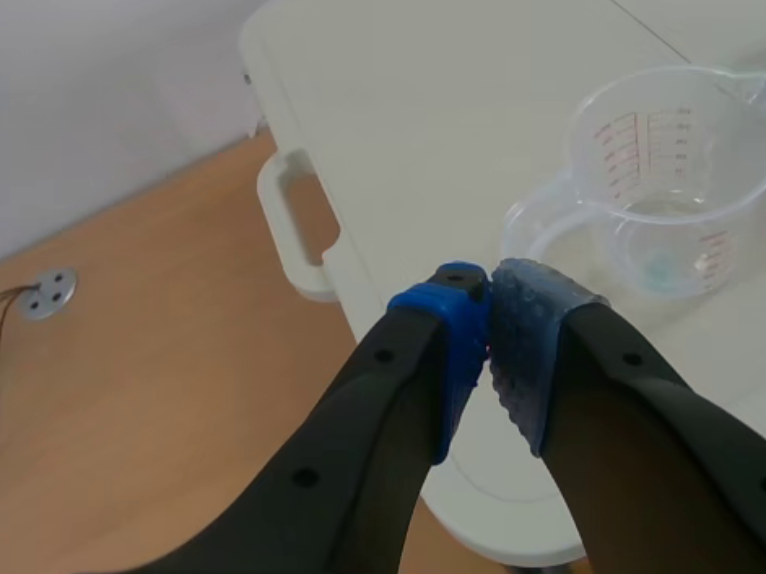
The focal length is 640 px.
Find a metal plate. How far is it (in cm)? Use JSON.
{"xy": [56, 285], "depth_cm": 76.0}
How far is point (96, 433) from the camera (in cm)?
62.2
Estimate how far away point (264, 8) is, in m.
0.581
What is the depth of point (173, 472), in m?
0.579
